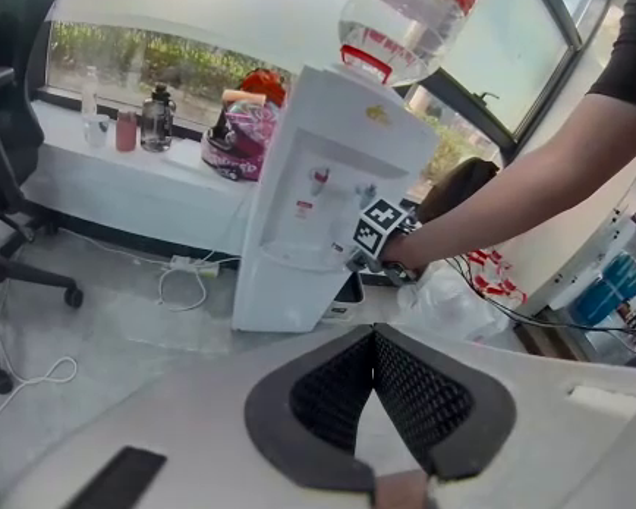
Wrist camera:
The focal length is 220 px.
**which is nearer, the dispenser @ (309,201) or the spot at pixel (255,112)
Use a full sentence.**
Between the dispenser @ (309,201) and the spot at pixel (255,112), the one that comes first in depth is the dispenser @ (309,201).

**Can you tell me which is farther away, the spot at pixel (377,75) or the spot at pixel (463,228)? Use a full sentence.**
Of the spot at pixel (377,75) and the spot at pixel (463,228), the one farther from the camera is the spot at pixel (377,75).

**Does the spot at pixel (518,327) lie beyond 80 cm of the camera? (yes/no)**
Yes.

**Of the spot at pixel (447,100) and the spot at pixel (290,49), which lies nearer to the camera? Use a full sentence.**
Of the two, the spot at pixel (447,100) and the spot at pixel (290,49), the one nearest the camera is the spot at pixel (290,49).

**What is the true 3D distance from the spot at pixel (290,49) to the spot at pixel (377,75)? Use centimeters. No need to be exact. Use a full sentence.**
The 3D distance between the spot at pixel (290,49) and the spot at pixel (377,75) comes to 60 cm.

